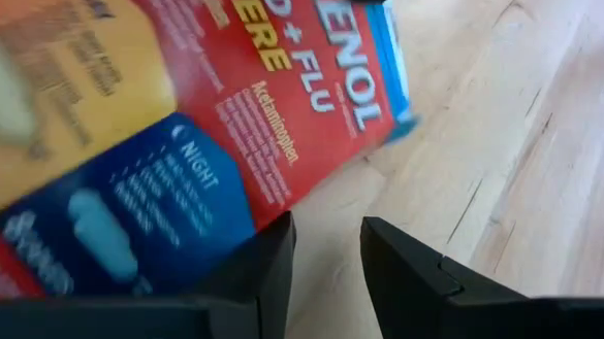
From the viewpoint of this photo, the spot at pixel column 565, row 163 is 6.8 inches away.
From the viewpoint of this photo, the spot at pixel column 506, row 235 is 5.7 inches away.
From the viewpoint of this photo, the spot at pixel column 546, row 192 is 6.4 inches away.
